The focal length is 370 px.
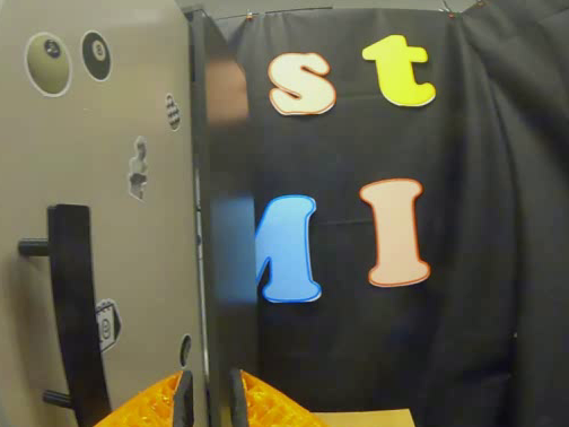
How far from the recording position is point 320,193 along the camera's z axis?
87.6 cm

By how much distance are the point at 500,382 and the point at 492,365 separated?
0.07 metres

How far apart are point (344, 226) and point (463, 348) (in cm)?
46.5

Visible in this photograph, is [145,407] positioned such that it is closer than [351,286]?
Yes

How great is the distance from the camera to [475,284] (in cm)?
78.4

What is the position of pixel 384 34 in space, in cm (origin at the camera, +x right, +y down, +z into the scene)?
(31.2, -57.4, 90.2)

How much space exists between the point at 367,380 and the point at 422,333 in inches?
7.32

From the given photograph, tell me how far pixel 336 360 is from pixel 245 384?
786 mm

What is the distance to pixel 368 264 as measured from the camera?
0.84 meters

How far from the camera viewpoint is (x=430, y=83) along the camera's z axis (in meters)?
0.87

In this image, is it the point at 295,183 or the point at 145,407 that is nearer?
the point at 145,407

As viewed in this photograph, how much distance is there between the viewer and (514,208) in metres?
0.79

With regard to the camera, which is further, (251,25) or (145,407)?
(251,25)

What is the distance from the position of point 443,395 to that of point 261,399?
89.6 cm

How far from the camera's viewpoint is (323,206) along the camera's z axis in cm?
87.2

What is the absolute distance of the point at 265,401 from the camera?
0.376 feet

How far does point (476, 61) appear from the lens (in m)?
0.85

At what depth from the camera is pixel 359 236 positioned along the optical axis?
0.85 meters

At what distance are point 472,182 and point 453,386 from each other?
57.1cm

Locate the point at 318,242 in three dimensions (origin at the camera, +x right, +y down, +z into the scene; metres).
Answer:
(0.083, 0.077, 0.859)

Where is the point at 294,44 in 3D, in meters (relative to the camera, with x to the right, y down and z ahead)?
(0.049, -0.544, 0.939)
